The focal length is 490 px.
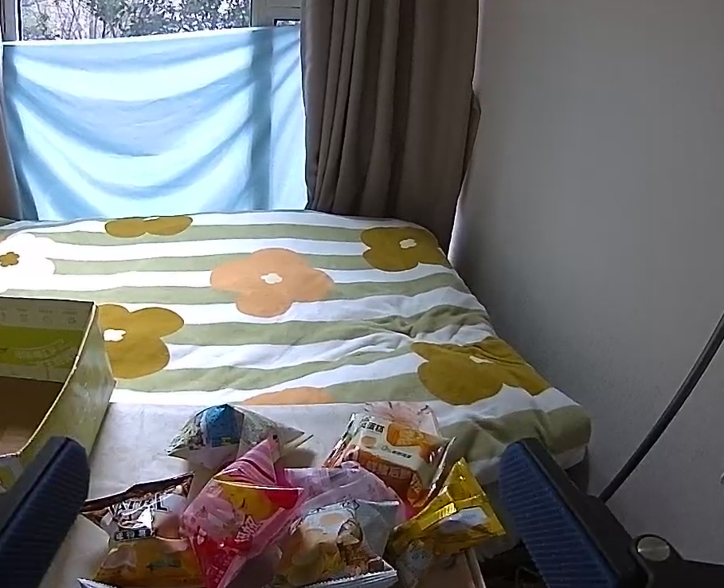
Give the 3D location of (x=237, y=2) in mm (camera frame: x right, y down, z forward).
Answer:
(-381, -984, 1397)

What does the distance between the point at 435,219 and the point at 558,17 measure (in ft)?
2.82

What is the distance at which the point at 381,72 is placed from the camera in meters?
1.43

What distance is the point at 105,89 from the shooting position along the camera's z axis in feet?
4.60

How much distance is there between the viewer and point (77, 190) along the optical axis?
1542mm

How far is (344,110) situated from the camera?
1484 mm

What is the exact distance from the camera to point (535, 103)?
115.2 centimetres

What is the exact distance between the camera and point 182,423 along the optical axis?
1.763 feet

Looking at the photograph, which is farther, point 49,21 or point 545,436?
point 49,21

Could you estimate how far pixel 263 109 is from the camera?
1588 mm

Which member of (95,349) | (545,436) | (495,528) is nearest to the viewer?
(495,528)

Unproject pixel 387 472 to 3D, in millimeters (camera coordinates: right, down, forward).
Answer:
(29, 180, 473)

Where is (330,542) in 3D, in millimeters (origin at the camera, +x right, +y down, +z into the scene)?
(-19, 187, 335)

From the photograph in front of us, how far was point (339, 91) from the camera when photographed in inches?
57.22

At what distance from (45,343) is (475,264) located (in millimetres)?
1320

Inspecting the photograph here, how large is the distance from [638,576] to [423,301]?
1.10 meters

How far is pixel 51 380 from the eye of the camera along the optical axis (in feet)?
1.75

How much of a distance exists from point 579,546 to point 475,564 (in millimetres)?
399

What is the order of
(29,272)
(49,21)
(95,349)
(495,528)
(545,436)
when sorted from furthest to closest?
(49,21) → (29,272) → (545,436) → (95,349) → (495,528)

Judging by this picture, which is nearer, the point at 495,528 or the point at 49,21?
the point at 495,528

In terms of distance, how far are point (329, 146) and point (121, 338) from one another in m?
0.93

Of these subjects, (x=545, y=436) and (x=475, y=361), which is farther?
(x=475, y=361)

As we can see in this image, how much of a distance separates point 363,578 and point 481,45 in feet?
4.98
